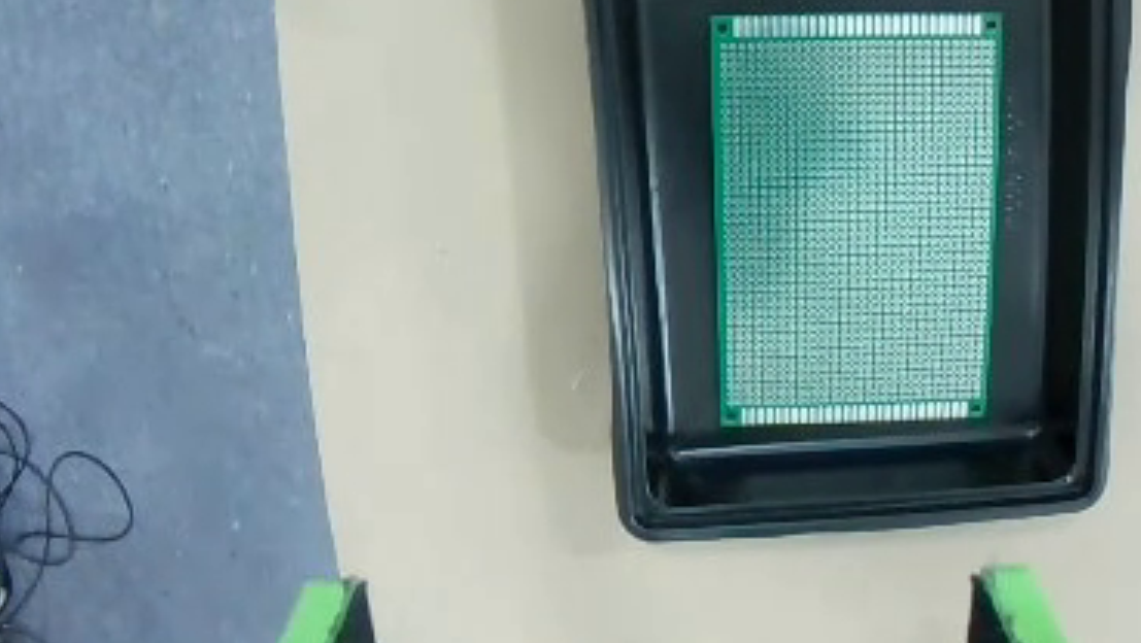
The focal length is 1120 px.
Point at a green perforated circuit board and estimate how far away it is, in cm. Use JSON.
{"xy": [851, 119], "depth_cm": 30.1}
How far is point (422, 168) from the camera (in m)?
0.311
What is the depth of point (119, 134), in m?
1.194
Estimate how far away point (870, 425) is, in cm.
32.7
